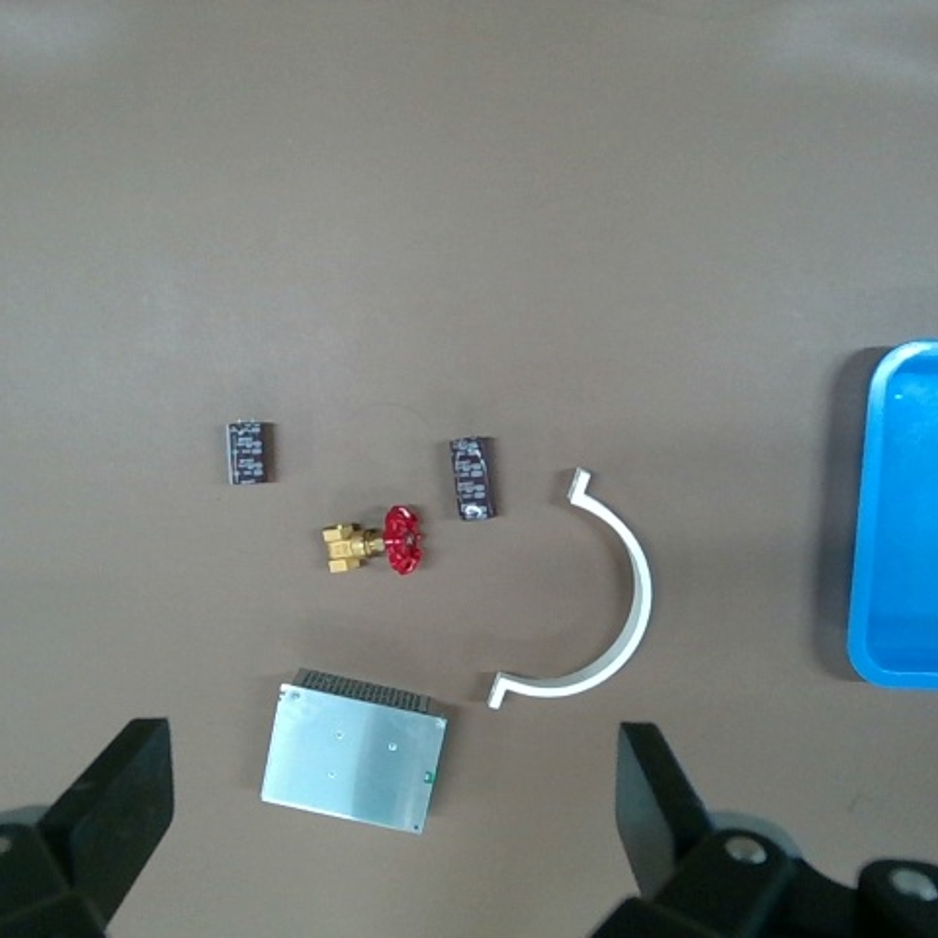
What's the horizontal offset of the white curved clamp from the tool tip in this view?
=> right: 13.7cm
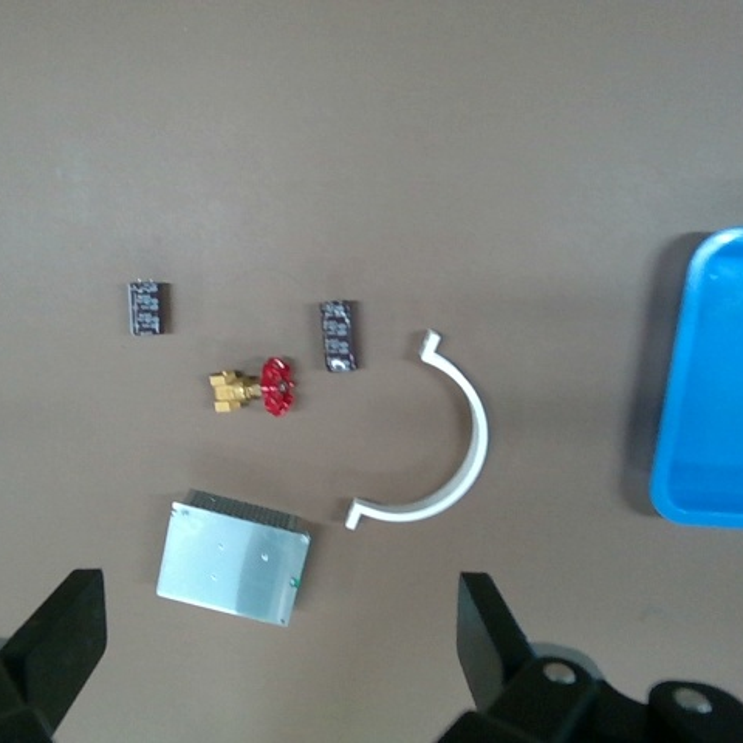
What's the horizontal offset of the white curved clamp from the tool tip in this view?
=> right: 12.7cm
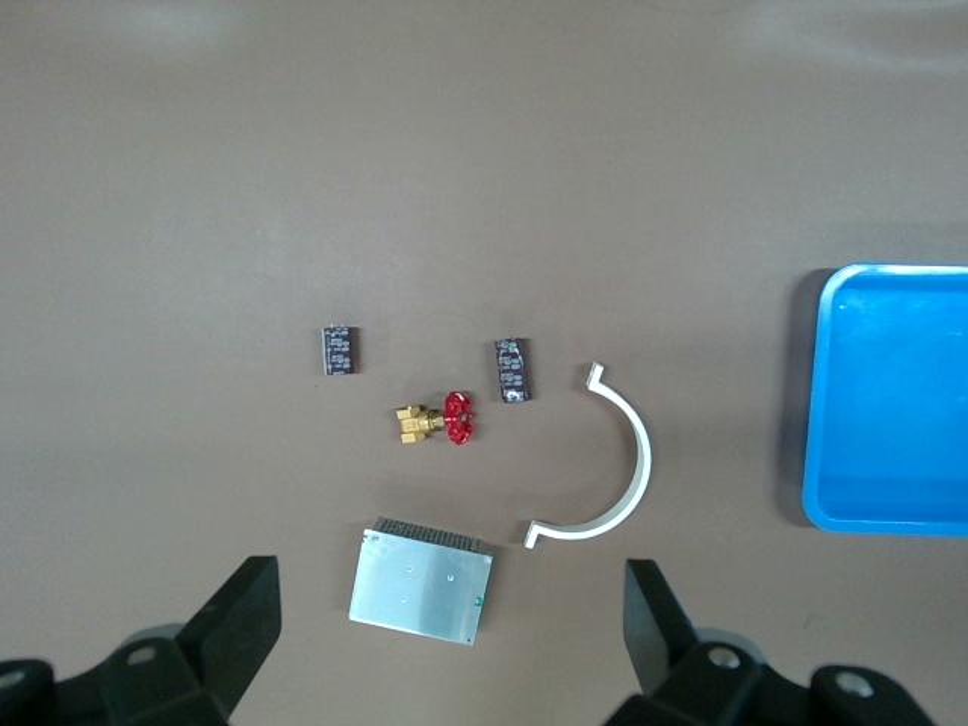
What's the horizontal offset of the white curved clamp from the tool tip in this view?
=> right: 13.7cm
